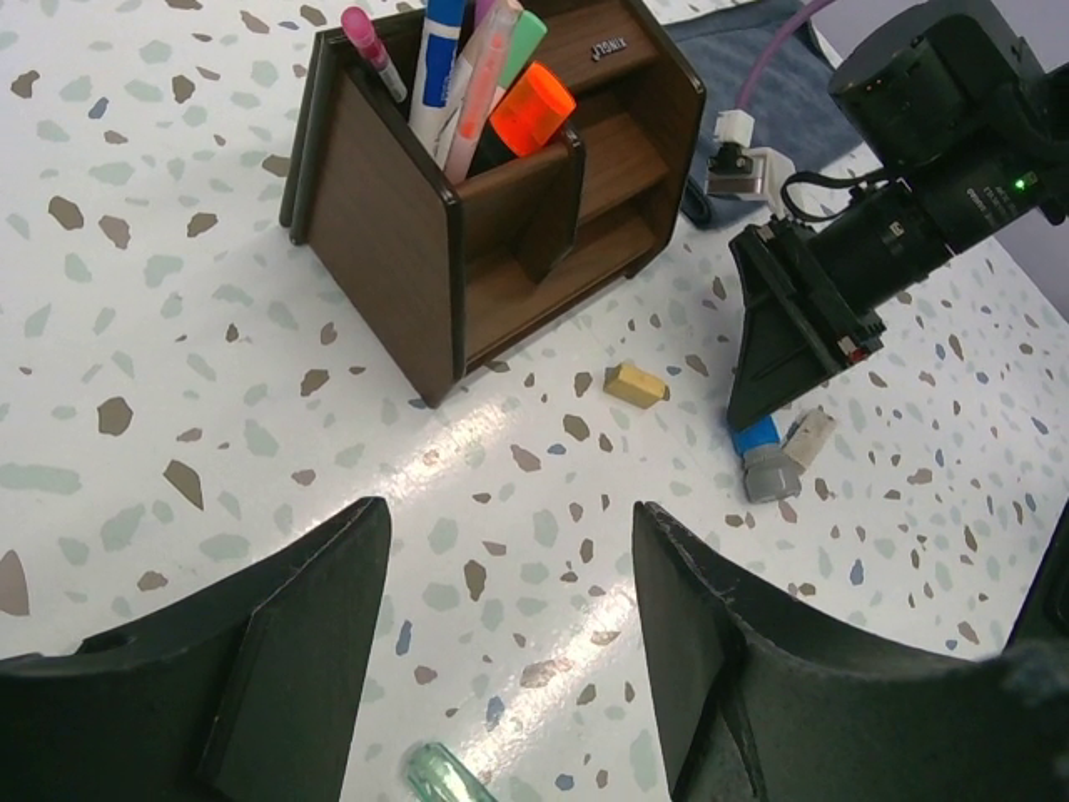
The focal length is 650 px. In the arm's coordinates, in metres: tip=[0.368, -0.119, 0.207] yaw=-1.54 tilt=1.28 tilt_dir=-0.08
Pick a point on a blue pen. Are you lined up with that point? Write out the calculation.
Blue pen: at (443, 54)
Where the gripper would land if lowered vertically: (381, 611)
Gap right in the picture ≈ -0.018 m, after correcting for the viewing angle (in raw pixels, the point is right of the landing spot)
Gap up in the picture ≈ 0.202 m
Picture right, in the arm's axes = (cos(yaw), sin(yaw)) = (cos(-1.54), sin(-1.54)) = (0.031, -1.000)
Picture up, in the arm's axes = (-sin(yaw), cos(yaw)) = (1.000, 0.031)
Move = gap right × picture right + gap up × picture up = -0.018 × (0.031, -1.000) + 0.202 × (1.000, 0.031) = (0.201, 0.024) m
Target = tip + move = (0.368, -0.119) + (0.201, 0.024) = (0.569, -0.095) m
Length of the move = √(0.201² + 0.024²) = 0.202 m
Lined up (within 0.02 m)? 0.202 ≥ 0.02, so no
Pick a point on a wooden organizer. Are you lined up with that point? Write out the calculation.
Wooden organizer: at (455, 271)
Where the gripper would land if lowered vertically: (381, 611)
Gap right in the picture ≈ 0.003 m
Gap up in the picture ≈ 0.129 m
Picture right, in the arm's axes = (cos(yaw), sin(yaw)) = (cos(-1.54), sin(-1.54)) = (0.031, -1.000)
Picture up, in the arm's axes = (-sin(yaw), cos(yaw)) = (1.000, 0.031)
Move = gap right × picture right + gap up × picture up = 0.003 × (0.031, -1.000) + 0.129 × (1.000, 0.031) = (0.129, 0.001) m
Target = tip + move = (0.368, -0.119) + (0.129, 0.001) = (0.497, -0.118) m
Length of the move = √(0.129² + 0.001²) = 0.129 m
Lined up (within 0.02 m)? 0.129 ≥ 0.02, so no
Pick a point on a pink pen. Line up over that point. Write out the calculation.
Pink pen: at (361, 34)
Where the gripper would land if lowered vertically: (381, 611)
Gap right in the picture ≈ -0.050 m
Gap up in the picture ≈ 0.174 m
Picture right, in the arm's axes = (cos(yaw), sin(yaw)) = (cos(-1.54), sin(-1.54)) = (0.031, -1.000)
Picture up, in the arm's axes = (-sin(yaw), cos(yaw)) = (1.000, 0.031)
Move = gap right × picture right + gap up × picture up = -0.050 × (0.031, -1.000) + 0.174 × (1.000, 0.031) = (0.172, 0.055) m
Target = tip + move = (0.368, -0.119) + (0.172, 0.055) = (0.540, -0.064) m
Length of the move = √(0.172² + 0.055²) = 0.181 m
Lined up to begin with (within 0.02 m)? 0.181 ≥ 0.02, so no
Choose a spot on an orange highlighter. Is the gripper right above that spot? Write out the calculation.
Orange highlighter: at (537, 107)
Where the gripper would land if lowered vertically: (381, 611)
Gap right in the picture ≈ 0.025 m
Gap up in the picture ≈ 0.195 m
Picture right, in the arm's axes = (cos(yaw), sin(yaw)) = (cos(-1.54), sin(-1.54)) = (0.031, -1.000)
Picture up, in the arm's axes = (-sin(yaw), cos(yaw)) = (1.000, 0.031)
Move = gap right × picture right + gap up × picture up = 0.025 × (0.031, -1.000) + 0.195 × (1.000, 0.031) = (0.196, -0.019) m
Target = tip + move = (0.368, -0.119) + (0.196, -0.019) = (0.564, -0.138) m
Length of the move = √(0.196² + (-0.019)²) = 0.197 m
Lined up (within 0.02 m)? 0.197 ≥ 0.02, so no
